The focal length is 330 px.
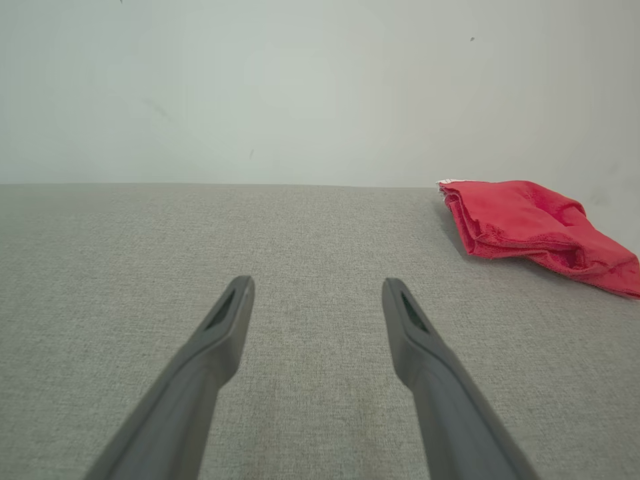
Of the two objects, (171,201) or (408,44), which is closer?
(171,201)

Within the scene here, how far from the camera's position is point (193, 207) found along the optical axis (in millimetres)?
360

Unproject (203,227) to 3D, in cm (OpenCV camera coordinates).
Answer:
(-11.4, -1.3, 32.0)

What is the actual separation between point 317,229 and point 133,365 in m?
0.192

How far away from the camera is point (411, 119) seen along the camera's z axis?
59.3 centimetres

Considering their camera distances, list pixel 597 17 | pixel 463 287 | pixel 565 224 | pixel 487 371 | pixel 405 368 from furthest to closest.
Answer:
pixel 597 17 > pixel 565 224 > pixel 463 287 > pixel 487 371 > pixel 405 368

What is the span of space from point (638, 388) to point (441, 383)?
222mm

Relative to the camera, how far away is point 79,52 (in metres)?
0.529

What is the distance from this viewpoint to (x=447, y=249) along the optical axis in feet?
1.001

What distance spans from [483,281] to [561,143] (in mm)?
530

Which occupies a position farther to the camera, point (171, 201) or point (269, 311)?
point (171, 201)

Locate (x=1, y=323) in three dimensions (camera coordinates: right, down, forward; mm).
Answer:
(-217, 57, 214)

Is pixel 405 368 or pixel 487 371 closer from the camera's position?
pixel 405 368

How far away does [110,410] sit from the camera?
0.170 meters

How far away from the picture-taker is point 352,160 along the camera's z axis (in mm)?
631

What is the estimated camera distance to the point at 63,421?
165 mm

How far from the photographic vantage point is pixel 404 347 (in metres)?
0.081

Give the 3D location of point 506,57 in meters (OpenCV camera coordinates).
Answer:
(0.316, -0.310, 0.540)

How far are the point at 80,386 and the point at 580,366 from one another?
304mm

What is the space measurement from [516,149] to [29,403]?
0.750m

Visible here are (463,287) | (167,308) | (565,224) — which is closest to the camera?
(167,308)

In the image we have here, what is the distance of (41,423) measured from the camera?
163 millimetres

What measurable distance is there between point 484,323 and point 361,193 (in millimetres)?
244
